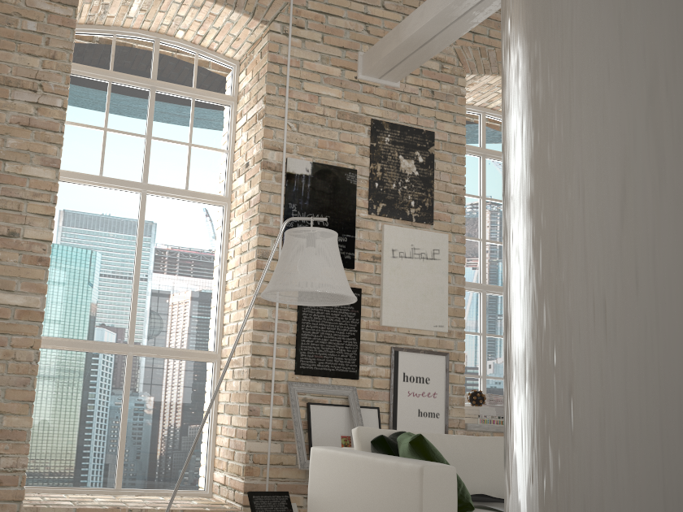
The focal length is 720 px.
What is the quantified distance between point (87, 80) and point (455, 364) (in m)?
3.64

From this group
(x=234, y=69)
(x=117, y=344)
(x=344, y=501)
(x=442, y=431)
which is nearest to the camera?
(x=344, y=501)

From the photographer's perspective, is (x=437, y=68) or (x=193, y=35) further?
(x=437, y=68)

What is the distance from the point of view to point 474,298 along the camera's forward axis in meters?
6.88

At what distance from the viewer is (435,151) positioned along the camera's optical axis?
608 centimetres

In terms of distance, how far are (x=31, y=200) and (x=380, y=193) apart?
103 inches

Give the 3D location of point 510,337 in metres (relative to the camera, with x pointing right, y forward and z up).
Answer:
(0.05, 0.21, -0.02)

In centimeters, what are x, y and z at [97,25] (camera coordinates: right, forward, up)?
(-192, 557, 184)

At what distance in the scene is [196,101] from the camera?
5.91m

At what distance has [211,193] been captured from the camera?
5815mm

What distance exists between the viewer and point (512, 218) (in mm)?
211

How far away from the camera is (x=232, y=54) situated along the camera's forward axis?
6021mm

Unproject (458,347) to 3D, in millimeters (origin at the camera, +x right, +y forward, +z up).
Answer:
(897, 5850, -714)

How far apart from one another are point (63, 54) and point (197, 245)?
5.82 feet

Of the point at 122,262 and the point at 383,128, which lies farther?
the point at 383,128

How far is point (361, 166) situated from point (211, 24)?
5.31ft

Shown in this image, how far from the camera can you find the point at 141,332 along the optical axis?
5.36 m

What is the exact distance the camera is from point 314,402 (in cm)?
519

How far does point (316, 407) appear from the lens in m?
5.16

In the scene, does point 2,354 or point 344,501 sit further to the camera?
point 2,354

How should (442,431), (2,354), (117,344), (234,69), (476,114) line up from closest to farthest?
(2,354)
(117,344)
(442,431)
(234,69)
(476,114)

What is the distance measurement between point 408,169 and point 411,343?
4.51 ft

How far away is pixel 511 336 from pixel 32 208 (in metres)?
4.74
